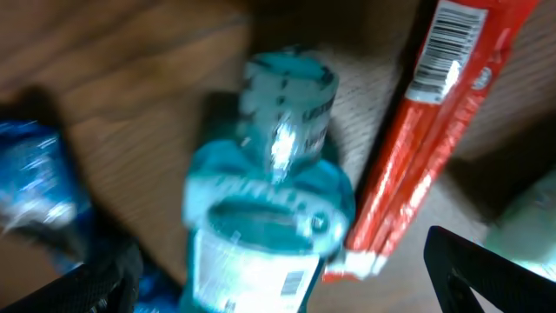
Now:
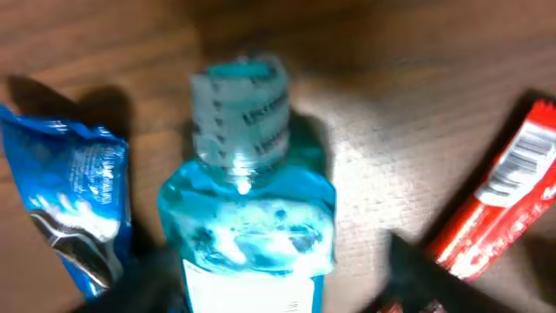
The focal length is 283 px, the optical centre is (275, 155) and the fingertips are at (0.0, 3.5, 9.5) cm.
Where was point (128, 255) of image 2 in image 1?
[93, 235]
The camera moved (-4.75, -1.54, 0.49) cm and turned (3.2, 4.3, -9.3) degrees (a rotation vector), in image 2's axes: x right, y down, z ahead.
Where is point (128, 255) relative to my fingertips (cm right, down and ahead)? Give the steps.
Match in image 1: (93, 235)
Lens distortion: small
Corrected for the turn = (93, 235) rotated by (-3.2, -4.3, 9.3) degrees = (45, 223)
Disparity in x = 45 - 128 = -83 px
Pixels from centre = 45 - 275 = -230 px
Depth = (focal length * move right - pixels from centre * move ahead) / disparity = (283 * (-4.75) - (-230) * 0.49) / (-83) = (-1344.25 - (-112.7)) / (-83) = -1231.55 / (-83) = 14.8 cm
Right of the camera = (x - centre x) * depth / focal length = (128 - 275) * 14.8 / 283 = -7.7 cm
Down from the camera = (y - centre y) * depth / focal length = (255 - 155) * 14.8 / 283 = 5.2 cm
From the fingertips = (right, down, depth) - fingertips = (-7.7, 5.2, 14.8) - (0.0, 3.5, 9.5) = (-7.7, 1.7, 5.3) cm
Is that point where the fingertips would close? no
